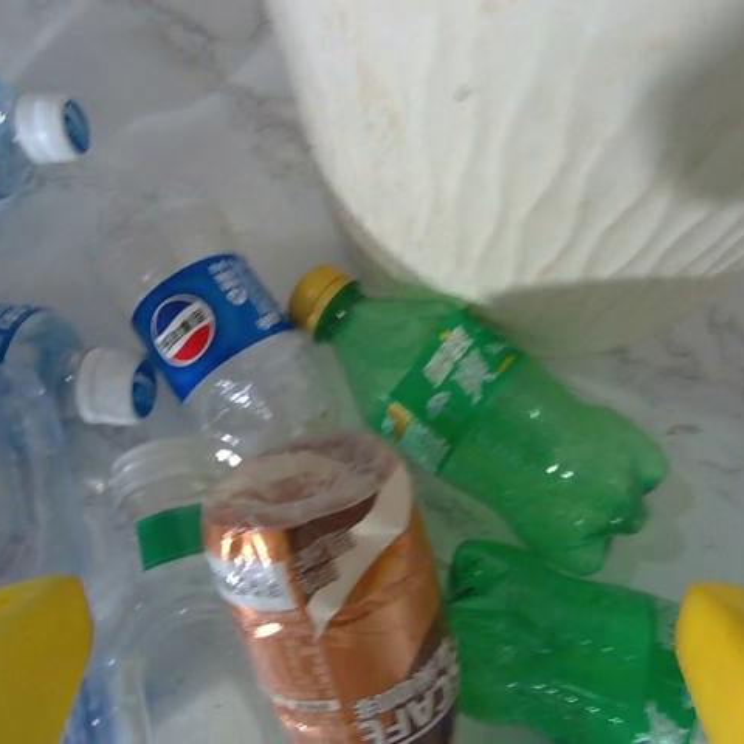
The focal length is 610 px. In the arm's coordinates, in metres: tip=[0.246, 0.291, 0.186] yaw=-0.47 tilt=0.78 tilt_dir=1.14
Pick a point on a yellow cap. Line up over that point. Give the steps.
Yellow cap: at (321, 295)
Where the gripper would land: (396, 605)
Error right in the image ≈ -0.032 m
Error up in the image ≈ 0.118 m
Image right, in the arm's axes = (cos(yaw), sin(yaw)) = (cos(-0.47), sin(-0.47)) = (0.892, -0.453)
Image up, in the arm's axes = (-sin(yaw), cos(yaw)) = (0.453, 0.892)
Move = error right · image right + error up · image up = -0.032 · (0.892, -0.453) + 0.118 · (0.453, 0.892) = (0.025, 0.120) m
Goal = tip + move = (0.246, 0.291) + (0.025, 0.120) = (0.271, 0.411) m
Distance to move = √(0.025² + 0.120²) = 0.123 m
Lined up before the move (within 0.02 m)? 0.123 ≥ 0.02, so no
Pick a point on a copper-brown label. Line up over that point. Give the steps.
Copper-brown label: at (335, 605)
Where the gripper would land: (396, 605)
Error right in the image ≈ -0.016 m
Error up in the image ≈ 0.000 m
Image right, in the arm's axes = (cos(yaw), sin(yaw)) = (cos(-0.47), sin(-0.47)) = (0.892, -0.453)
Image up, in the arm's axes = (-sin(yaw), cos(yaw)) = (0.453, 0.892)
Move = error right · image right + error up · image up = -0.016 · (0.892, -0.453) + 0.000 · (0.453, 0.892) = (-0.014, 0.007) m
Goal = tip + move = (0.246, 0.291) + (-0.014, 0.007) = (0.232, 0.298) m
Distance to move = √((-0.014)² + 0.007²) = 0.016 m
Lined up before the move (within 0.02 m)? 0.016 < 0.02, so yes
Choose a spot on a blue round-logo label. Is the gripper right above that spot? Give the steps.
Blue round-logo label: at (208, 327)
Where the gripper would land: (396, 605)
Error right in the image ≈ -0.073 m
Error up in the image ≈ 0.100 m
Image right, in the arm's axes = (cos(yaw), sin(yaw)) = (cos(-0.47), sin(-0.47)) = (0.892, -0.453)
Image up, in the arm's axes = (-sin(yaw), cos(yaw)) = (0.453, 0.892)
Move = error right · image right + error up · image up = -0.073 · (0.892, -0.453) + 0.100 · (0.453, 0.892) = (-0.020, 0.122) m
Goal = tip + move = (0.246, 0.291) + (-0.020, 0.122) = (0.226, 0.413) m
Distance to move = √((-0.020)² + 0.122²) = 0.124 m
Lined up (within 0.02 m)? 0.124 ≥ 0.02, so no
